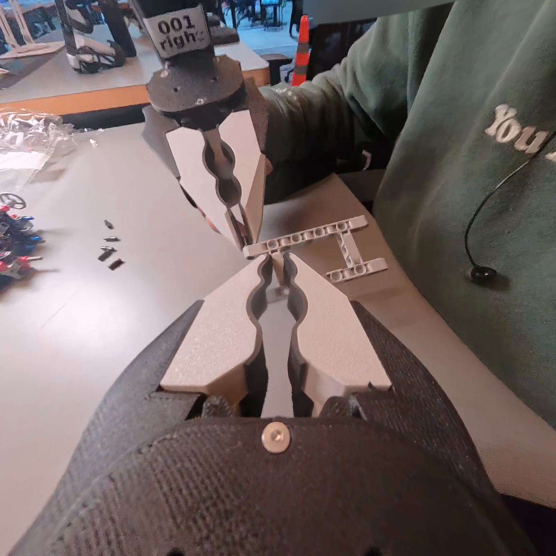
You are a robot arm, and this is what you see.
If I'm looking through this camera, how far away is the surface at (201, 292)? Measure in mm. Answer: Looks like 247 mm.
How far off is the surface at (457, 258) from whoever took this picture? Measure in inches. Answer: Maybe 7.7 in.
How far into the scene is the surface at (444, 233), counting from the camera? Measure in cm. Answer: It's roughly 20.3 cm from the lens.
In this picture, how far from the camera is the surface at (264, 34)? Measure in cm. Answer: It's 376.8 cm away.
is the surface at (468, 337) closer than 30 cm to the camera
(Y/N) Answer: Y
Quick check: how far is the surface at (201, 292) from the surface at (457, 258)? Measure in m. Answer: I'd say 0.240 m.
